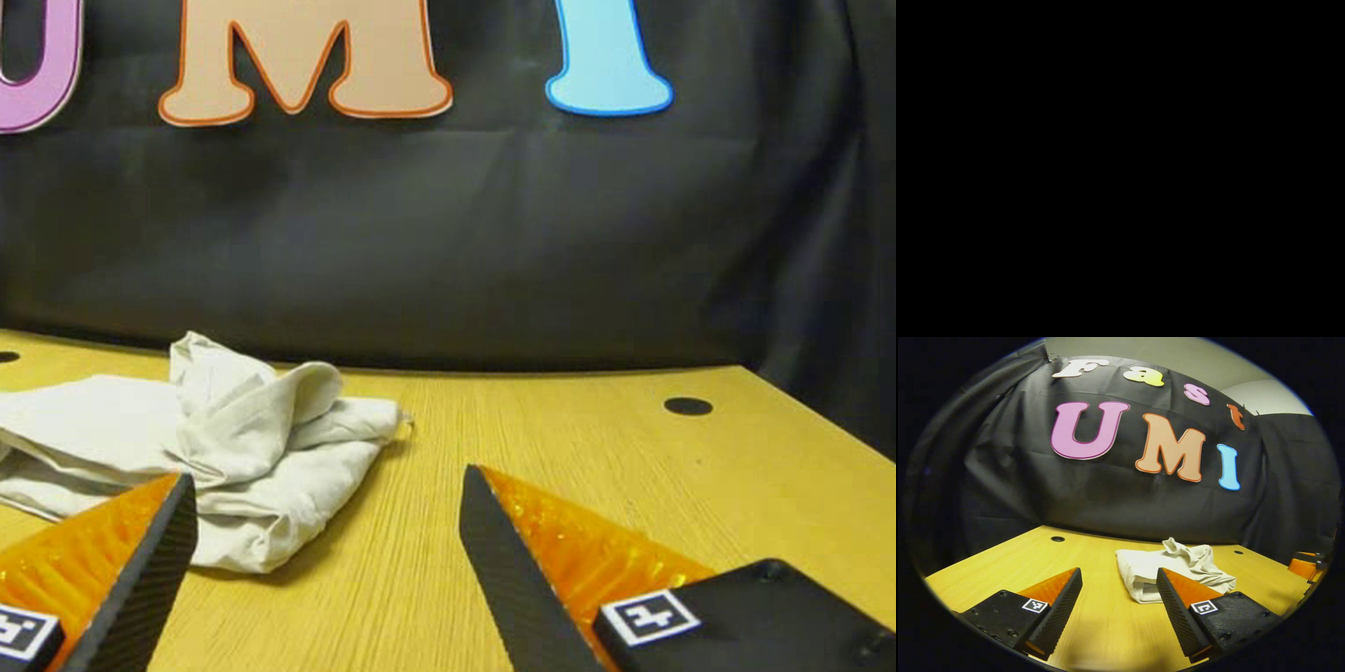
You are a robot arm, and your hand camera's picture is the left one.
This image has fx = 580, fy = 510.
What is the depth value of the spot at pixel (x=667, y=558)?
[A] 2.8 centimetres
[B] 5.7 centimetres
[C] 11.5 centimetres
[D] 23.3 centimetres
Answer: C
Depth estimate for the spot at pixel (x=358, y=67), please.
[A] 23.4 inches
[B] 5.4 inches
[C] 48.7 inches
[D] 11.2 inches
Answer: A
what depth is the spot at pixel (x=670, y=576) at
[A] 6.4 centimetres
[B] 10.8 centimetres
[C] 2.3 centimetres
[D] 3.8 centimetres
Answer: B
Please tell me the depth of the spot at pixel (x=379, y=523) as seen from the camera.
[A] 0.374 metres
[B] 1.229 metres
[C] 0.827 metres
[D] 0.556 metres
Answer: A
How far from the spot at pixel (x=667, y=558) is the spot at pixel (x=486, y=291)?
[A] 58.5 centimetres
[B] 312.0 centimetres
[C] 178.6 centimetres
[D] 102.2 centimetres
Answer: A
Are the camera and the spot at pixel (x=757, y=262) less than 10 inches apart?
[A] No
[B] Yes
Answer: A
